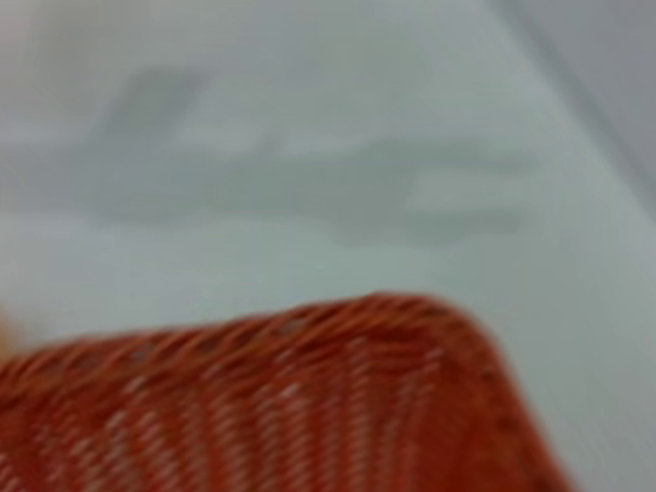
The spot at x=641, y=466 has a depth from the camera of 40.5 cm.
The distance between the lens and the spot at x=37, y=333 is 49.1 cm.
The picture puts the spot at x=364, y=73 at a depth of 63.8 cm.
